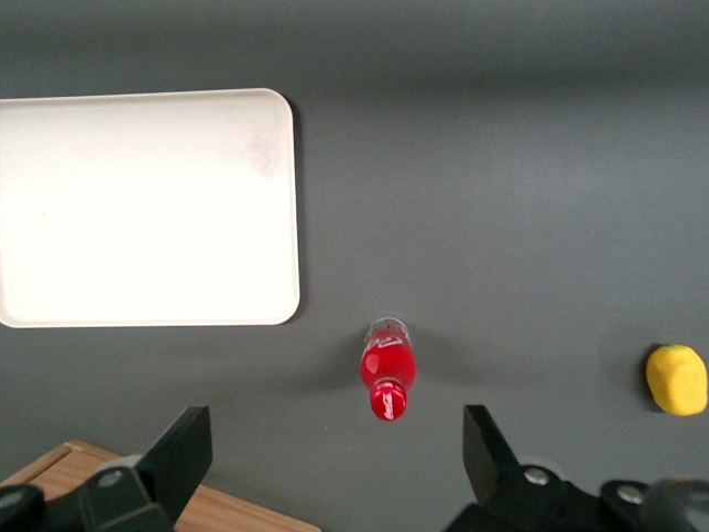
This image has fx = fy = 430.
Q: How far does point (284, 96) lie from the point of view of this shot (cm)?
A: 48.1 centimetres.
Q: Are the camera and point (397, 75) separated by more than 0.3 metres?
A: Yes.
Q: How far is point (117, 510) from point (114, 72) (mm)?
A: 537 millimetres.
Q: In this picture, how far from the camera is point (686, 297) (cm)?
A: 48.2 centimetres.
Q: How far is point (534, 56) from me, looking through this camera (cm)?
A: 46.4 centimetres.
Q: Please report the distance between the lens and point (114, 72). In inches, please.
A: 19.2 inches.
